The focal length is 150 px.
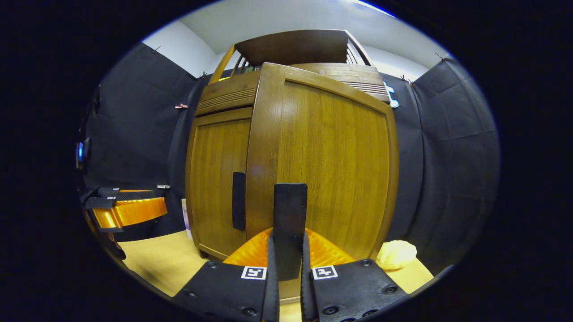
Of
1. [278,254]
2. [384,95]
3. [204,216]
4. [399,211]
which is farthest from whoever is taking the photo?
[399,211]

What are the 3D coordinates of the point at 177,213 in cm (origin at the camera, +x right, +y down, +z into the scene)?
(-78.8, 39.5, 74.8)

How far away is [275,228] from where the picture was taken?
115mm

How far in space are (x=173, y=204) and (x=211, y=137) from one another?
82.0 cm

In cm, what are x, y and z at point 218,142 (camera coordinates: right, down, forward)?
(-17.5, -6.3, 33.3)

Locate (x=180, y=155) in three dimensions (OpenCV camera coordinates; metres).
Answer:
(-0.761, -0.071, 0.810)

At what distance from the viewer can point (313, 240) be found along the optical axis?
0.361 ft

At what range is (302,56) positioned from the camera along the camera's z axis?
57.3 cm

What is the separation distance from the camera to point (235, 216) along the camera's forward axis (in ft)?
0.902

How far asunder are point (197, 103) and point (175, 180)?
27.74 inches

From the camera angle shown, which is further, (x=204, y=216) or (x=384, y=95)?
(x=204, y=216)

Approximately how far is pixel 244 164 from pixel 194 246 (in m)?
0.529

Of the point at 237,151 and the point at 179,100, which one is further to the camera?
the point at 179,100

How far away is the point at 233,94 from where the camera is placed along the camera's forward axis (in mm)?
338

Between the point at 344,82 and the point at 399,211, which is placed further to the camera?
the point at 399,211

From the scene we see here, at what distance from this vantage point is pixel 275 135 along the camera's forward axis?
0.161 metres

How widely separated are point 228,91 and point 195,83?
106.9 cm

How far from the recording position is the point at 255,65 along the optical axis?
2.180 ft

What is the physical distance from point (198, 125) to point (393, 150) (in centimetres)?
49.8

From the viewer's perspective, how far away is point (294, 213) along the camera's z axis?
0.119 meters

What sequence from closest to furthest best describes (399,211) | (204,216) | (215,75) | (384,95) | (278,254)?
(278,254) < (384,95) < (204,216) < (215,75) < (399,211)

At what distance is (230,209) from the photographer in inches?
12.25

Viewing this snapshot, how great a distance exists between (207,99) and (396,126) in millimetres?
1039
